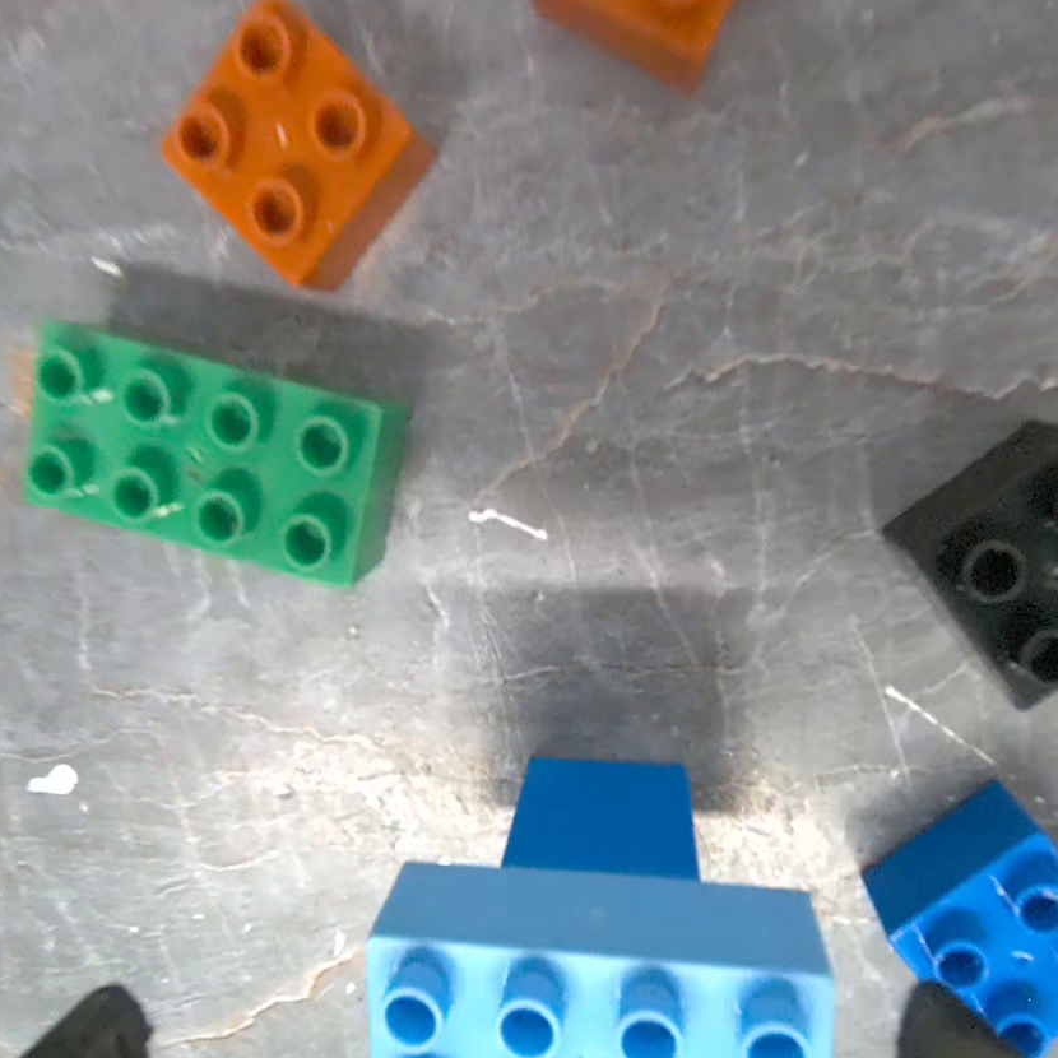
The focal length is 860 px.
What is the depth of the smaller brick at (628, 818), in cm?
15.5
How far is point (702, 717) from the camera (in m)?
0.17
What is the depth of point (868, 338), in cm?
15.2
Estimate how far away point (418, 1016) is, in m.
0.12
